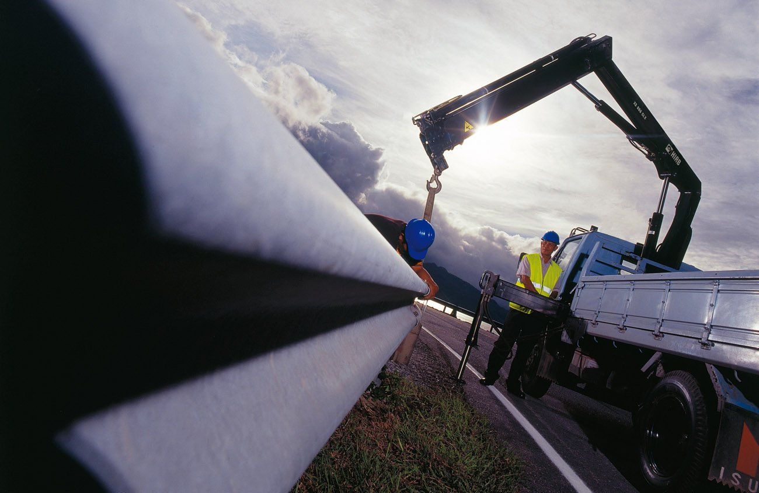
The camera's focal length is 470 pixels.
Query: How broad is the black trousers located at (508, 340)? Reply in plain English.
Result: Approximately 0.33m.
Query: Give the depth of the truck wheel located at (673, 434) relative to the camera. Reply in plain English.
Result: I'd estimate 3.00m.
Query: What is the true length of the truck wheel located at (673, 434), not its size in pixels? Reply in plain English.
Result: Around 0.75m, longest side.
